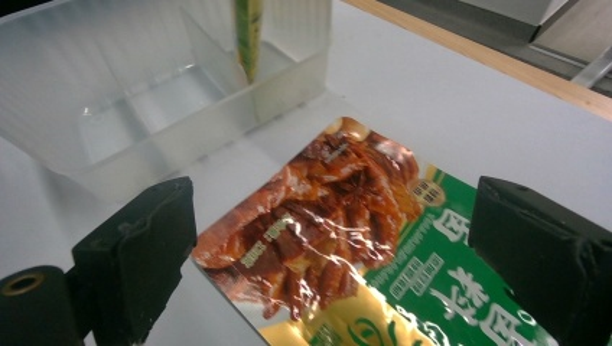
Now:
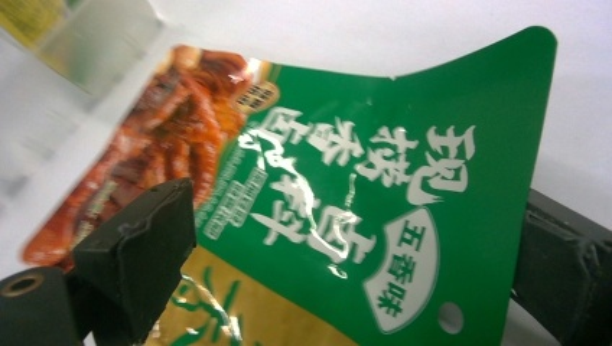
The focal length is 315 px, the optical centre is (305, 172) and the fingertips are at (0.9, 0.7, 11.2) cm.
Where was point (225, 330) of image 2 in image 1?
out of view
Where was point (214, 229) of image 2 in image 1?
[396, 291]
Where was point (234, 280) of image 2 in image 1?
[416, 339]
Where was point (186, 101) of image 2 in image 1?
[361, 170]
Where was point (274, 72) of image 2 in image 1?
[439, 177]
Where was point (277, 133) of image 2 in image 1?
[451, 231]
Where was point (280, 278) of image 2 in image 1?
out of view
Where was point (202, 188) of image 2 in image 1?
[385, 252]
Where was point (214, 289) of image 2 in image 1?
[398, 341]
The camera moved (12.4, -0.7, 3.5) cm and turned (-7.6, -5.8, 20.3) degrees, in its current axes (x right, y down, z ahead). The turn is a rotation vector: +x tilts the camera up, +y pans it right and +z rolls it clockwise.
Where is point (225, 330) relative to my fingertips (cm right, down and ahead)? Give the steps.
Match in image 1: out of view, so can't triangulate
Depth by eye ~ 11.9 cm
Right of the camera = (x - centre x) * depth / focal length = (225 - 305) * 11.9 / 315 = -3.0 cm
Down from the camera = (y - centre y) * depth / focal length = (330 - 172) * 11.9 / 315 = 6.0 cm
Offset = (right, down, depth) - fingertips = (-3.0, 6.0, 11.9) - (0.9, 0.7, 11.2) = (-3.9, 5.3, 0.7) cm
Between the fingers? no
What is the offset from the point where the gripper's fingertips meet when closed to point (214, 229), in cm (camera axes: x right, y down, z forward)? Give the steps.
Match in image 1: (396, 291)
Lens distortion: small
Without the rotation = (396, 291) rotated by (7.6, 5.8, -20.3) degrees = (457, 206)
Shift in x = 457 - 214 = 243 px
Pixels from centre = 457 - 305 = 152 px
Depth = (focal length * move right - pixels from centre * move ahead) / shift = (315 * 12.4 - 152 * 3.5) / 243 = (3906 - 532) / 243 = 3374 / 243 = 13.9 cm
Right of the camera = (x - centre x) * depth / focal length = (214 - 305) * 13.9 / 315 = -4.0 cm
Down from the camera = (y - centre y) * depth / focal length = (229 - 172) * 13.9 / 315 = 2.5 cm
Offset = (right, down, depth) - fingertips = (-4.0, 2.5, 13.9) - (0.9, 0.7, 11.2) = (-4.9, 1.8, 2.7) cm
Between the fingers? no
